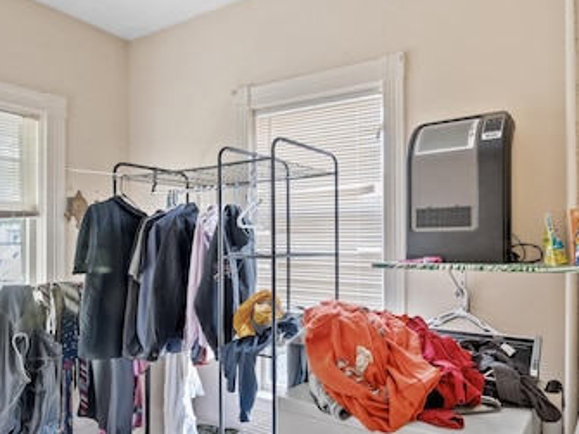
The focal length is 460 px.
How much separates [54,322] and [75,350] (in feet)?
0.64

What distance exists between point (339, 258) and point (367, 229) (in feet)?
0.75

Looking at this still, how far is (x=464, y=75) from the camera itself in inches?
80.2

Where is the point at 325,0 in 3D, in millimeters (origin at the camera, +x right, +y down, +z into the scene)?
(215, -1139, 2537)

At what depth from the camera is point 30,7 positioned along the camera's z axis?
303 centimetres

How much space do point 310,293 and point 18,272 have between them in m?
1.79

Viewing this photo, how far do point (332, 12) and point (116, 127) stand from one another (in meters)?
1.79

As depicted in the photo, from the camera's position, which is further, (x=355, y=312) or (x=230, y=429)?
(x=230, y=429)

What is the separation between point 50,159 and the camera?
10.1 feet

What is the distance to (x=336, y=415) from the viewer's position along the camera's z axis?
134cm

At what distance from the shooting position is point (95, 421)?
2922 millimetres

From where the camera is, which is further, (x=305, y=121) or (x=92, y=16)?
(x=92, y=16)

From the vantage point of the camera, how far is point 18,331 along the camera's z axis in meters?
2.46

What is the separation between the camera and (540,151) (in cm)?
182

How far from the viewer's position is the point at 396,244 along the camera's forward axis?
2.20m

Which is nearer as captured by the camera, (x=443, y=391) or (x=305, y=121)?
(x=443, y=391)

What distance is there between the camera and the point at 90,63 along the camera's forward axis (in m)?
3.33

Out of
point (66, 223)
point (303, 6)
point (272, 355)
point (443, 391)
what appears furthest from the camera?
point (66, 223)

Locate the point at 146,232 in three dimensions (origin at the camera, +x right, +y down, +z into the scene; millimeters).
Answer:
(-698, 91, 2390)

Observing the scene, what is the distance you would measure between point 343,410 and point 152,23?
286 centimetres

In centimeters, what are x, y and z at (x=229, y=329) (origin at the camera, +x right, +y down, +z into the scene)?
(-27, 54, 216)

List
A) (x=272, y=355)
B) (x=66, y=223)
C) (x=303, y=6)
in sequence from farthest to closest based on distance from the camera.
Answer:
(x=66, y=223) → (x=303, y=6) → (x=272, y=355)

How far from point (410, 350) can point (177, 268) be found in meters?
1.29
